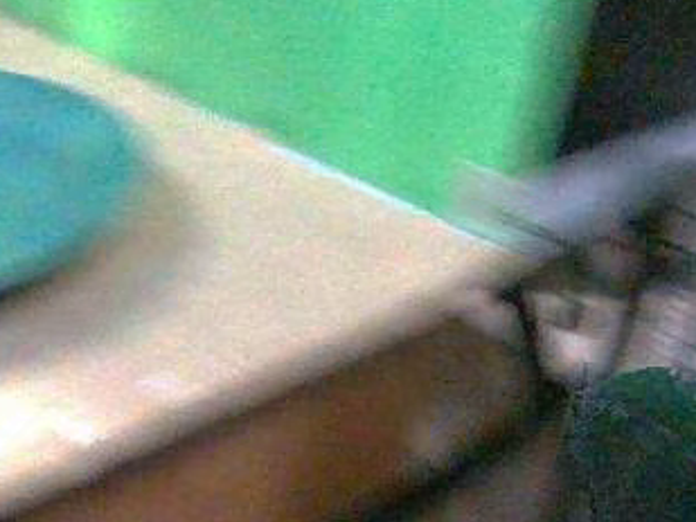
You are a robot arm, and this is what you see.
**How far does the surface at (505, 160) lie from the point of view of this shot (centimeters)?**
37.0 cm

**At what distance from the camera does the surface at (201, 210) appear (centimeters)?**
36.4 cm

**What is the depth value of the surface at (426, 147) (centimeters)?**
39.4 cm

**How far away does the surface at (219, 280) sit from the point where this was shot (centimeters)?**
31.9 cm

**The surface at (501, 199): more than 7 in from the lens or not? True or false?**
true

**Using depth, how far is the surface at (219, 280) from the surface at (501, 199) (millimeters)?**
122 mm

